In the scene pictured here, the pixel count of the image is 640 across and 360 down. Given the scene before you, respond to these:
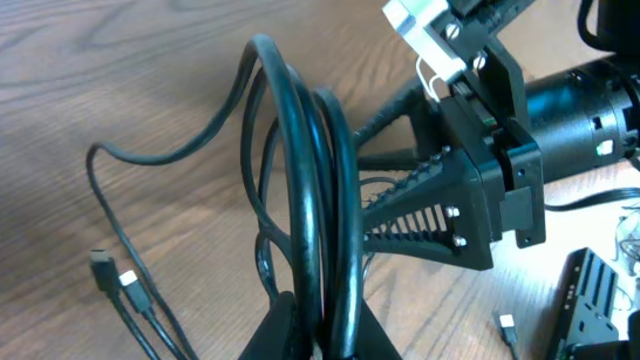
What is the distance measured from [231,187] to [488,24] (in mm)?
302

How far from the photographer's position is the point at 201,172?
0.401 m

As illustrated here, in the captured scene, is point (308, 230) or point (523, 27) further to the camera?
point (523, 27)

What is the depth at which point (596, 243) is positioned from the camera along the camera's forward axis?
1.970 ft

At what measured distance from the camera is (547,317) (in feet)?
1.594

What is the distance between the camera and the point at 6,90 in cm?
36.5

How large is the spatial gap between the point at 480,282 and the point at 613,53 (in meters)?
0.346

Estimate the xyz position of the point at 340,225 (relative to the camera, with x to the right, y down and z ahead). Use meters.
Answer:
(0.004, 0.009, 0.076)

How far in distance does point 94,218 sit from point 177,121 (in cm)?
13.6

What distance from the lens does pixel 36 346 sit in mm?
281

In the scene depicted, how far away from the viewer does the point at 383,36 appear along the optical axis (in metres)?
0.656

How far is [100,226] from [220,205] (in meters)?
0.109

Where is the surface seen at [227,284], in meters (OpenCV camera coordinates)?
(-0.086, 0.097, 0.356)

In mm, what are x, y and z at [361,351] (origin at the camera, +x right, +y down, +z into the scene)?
(7, 30, 66)

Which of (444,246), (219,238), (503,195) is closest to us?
(503,195)

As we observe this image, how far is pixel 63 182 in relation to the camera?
0.345m

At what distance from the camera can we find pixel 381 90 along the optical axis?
581 millimetres

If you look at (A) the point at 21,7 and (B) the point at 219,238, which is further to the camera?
(A) the point at 21,7

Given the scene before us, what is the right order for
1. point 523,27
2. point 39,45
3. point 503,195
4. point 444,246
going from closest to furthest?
point 503,195
point 444,246
point 39,45
point 523,27

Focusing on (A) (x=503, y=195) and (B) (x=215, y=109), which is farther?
(B) (x=215, y=109)

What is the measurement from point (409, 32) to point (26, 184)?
0.347 metres

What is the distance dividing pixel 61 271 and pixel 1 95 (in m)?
0.188

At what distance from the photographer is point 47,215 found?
32.6 centimetres
